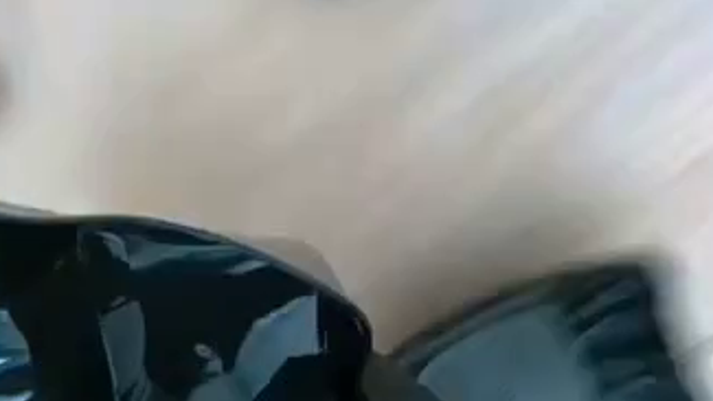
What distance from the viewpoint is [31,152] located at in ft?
0.604

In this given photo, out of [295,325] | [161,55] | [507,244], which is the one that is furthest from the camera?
[507,244]

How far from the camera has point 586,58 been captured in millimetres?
187

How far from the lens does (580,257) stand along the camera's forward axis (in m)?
0.205

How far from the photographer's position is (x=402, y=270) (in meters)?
0.203

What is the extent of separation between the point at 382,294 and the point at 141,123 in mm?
82

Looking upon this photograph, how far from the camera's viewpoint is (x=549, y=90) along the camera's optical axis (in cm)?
18.9

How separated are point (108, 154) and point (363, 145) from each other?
0.068 meters

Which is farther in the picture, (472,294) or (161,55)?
(472,294)

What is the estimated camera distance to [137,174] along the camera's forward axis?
0.618 ft

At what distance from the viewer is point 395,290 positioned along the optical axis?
0.204m

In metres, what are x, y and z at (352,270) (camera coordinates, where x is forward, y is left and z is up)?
(0.202, 0.002, -0.020)

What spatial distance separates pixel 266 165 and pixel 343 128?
0.89 inches

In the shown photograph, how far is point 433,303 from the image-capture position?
0.207 metres

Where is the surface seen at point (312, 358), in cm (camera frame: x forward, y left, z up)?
(9.7, 0.6, -2.2)

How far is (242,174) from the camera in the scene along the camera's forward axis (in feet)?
0.625

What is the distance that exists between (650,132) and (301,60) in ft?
0.299

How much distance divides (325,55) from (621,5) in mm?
72

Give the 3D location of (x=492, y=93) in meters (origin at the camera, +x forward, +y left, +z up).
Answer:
(0.188, -0.033, 0.027)

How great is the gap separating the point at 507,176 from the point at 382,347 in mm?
61

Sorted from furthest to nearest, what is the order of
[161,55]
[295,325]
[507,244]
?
1. [507,244]
2. [161,55]
3. [295,325]

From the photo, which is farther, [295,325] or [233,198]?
[233,198]

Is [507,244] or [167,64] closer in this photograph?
[167,64]
